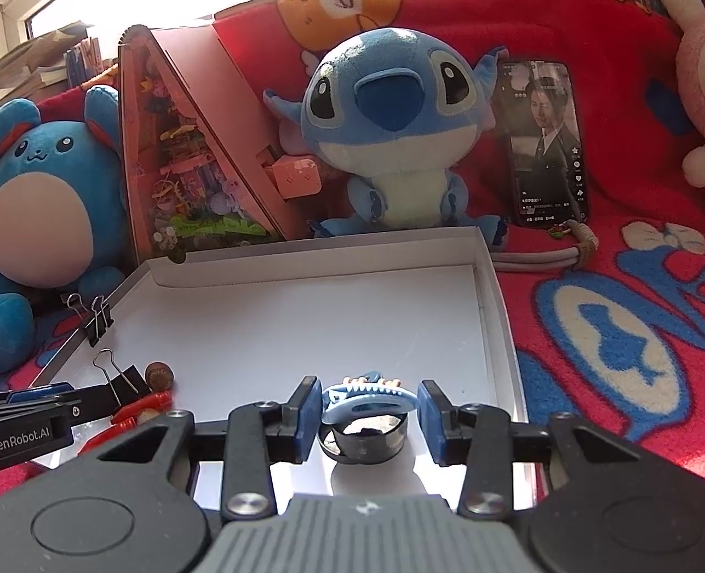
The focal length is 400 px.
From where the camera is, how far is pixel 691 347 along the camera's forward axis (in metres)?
0.185

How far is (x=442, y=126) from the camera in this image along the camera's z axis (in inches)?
10.74

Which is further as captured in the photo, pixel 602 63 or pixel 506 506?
pixel 602 63

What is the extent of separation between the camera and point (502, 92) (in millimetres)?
331

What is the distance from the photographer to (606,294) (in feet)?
0.804

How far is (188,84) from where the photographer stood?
0.275m

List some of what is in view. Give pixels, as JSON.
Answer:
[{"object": "black ring", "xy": [366, 435]}]

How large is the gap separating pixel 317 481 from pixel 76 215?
12.95 inches

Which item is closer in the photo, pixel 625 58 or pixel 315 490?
pixel 315 490

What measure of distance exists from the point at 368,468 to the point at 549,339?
0.131 m

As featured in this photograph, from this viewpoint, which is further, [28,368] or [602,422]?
[28,368]

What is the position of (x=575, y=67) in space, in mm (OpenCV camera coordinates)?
(214, -214, 312)

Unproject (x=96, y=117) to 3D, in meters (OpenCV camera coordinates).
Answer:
(-0.254, -0.165, 0.319)

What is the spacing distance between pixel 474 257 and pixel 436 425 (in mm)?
219

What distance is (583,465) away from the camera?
61mm

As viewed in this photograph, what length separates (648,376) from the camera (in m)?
0.180

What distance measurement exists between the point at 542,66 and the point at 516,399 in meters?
0.324

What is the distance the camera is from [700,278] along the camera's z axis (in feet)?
0.755
